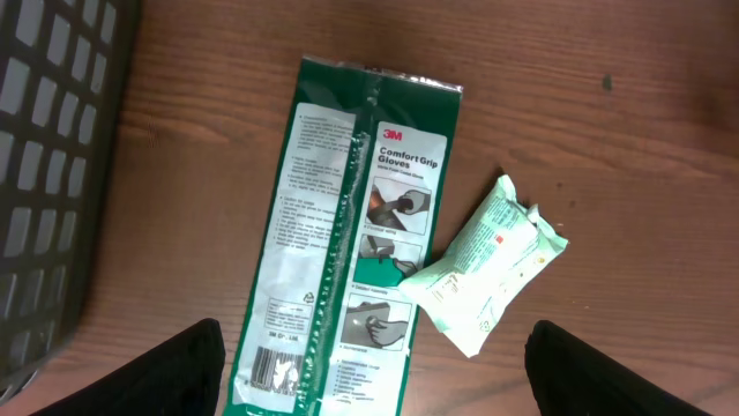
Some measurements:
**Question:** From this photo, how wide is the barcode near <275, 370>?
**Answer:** about 3.4 centimeters

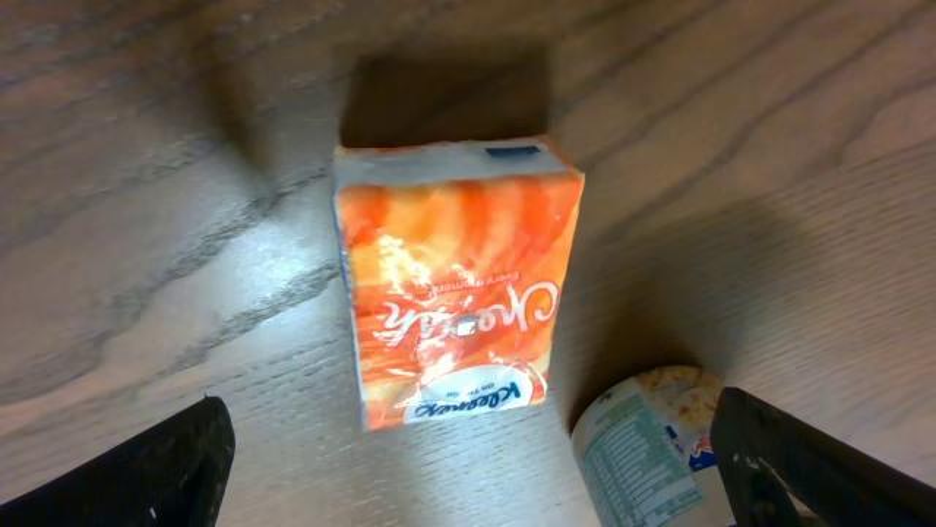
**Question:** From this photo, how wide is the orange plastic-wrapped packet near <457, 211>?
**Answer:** about 4.7 centimeters

